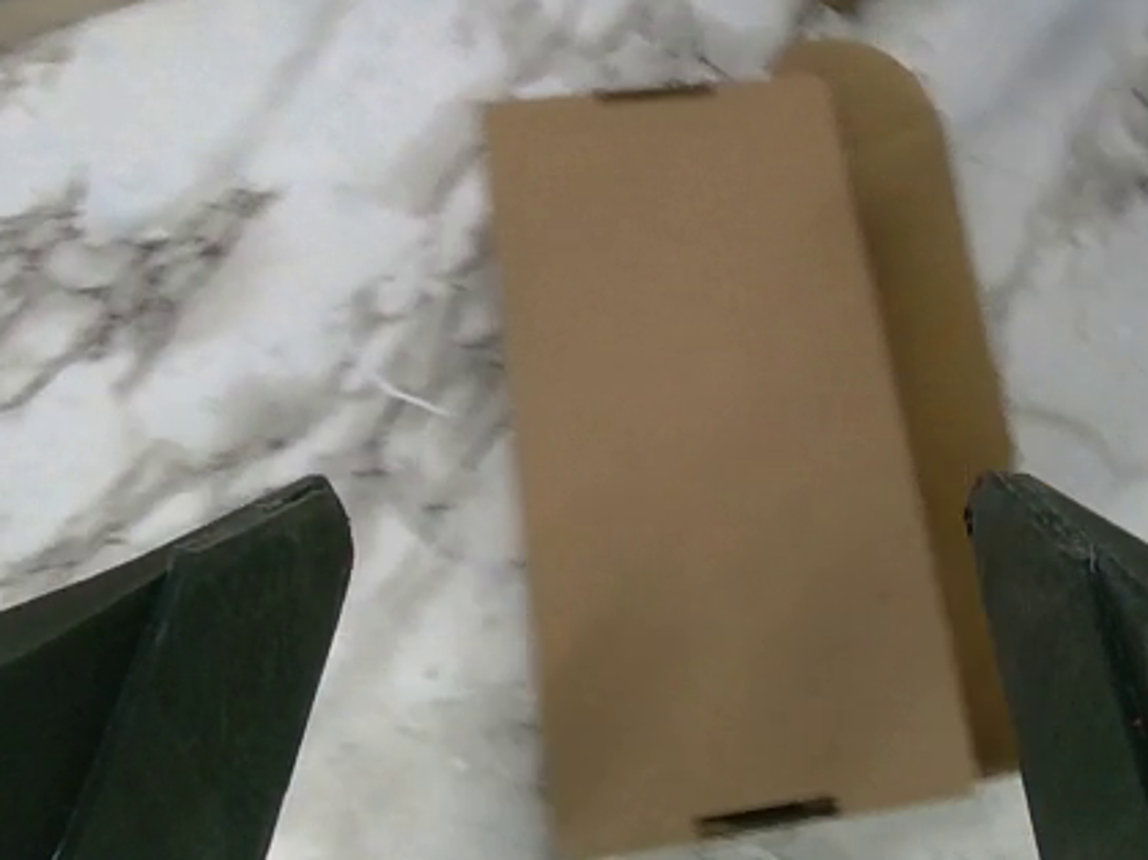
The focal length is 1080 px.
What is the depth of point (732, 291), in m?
0.26
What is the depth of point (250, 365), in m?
0.30
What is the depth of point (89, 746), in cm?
8.6
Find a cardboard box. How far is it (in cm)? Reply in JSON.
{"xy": [752, 666], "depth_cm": 23.2}
